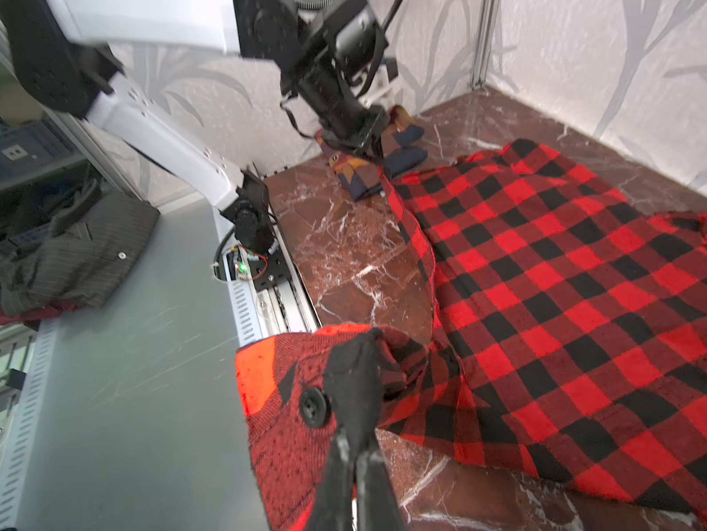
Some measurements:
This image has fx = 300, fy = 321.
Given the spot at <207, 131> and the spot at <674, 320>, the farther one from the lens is the spot at <207, 131>.
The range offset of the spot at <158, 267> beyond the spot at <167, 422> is 0.20m.
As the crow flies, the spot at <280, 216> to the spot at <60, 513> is 0.55m.
